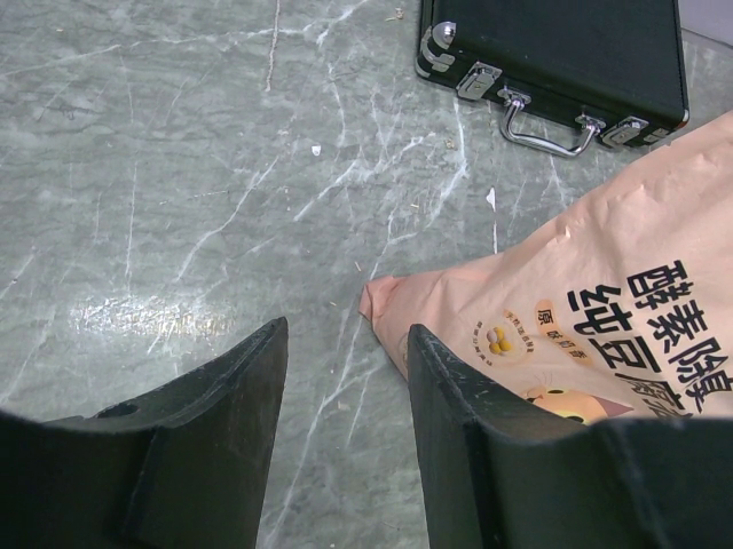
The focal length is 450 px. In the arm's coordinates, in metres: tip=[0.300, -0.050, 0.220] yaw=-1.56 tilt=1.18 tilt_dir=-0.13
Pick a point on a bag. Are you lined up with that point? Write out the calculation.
Bag: at (599, 319)
Spot straight below the gripper: (266, 370)
Gap right in the picture ≈ 0.132 m
Gap up in the picture ≈ 0.017 m
Picture right, in the arm's axes = (cos(yaw), sin(yaw)) = (cos(-1.56), sin(-1.56)) = (0.011, -1.000)
Picture up, in the arm's axes = (-sin(yaw), cos(yaw)) = (1.000, 0.011)
Move = gap right × picture right + gap up × picture up = 0.132 × (0.011, -1.000) + 0.017 × (1.000, 0.011) = (0.018, -0.132) m
Target = tip + move = (0.300, -0.050) + (0.018, -0.132) = (0.318, -0.182) m
Length of the move = √(0.018² + (-0.132)²) = 0.133 m
Lined up (within 0.02 m)? 0.133 ≥ 0.02, so no
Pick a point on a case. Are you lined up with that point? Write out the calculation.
Case: at (597, 65)
Spot straight below the gripper: (266, 370)
Gap right in the picture ≈ 0.288 m
Gap up in the picture ≈ 0.300 m
Picture right, in the arm's axes = (cos(yaw), sin(yaw)) = (cos(-1.56), sin(-1.56)) = (0.011, -1.000)
Picture up, in the arm's axes = (-sin(yaw), cos(yaw)) = (1.000, 0.011)
Move = gap right × picture right + gap up × picture up = 0.288 × (0.011, -1.000) + 0.300 × (1.000, 0.011) = (0.303, -0.285) m
Target = tip + move = (0.300, -0.050) + (0.303, -0.285) = (0.603, -0.335) m
Length of the move = √(0.303² + (-0.285)²) = 0.416 m
Lined up (within 0.02 m)? 0.416 ≥ 0.02, so no
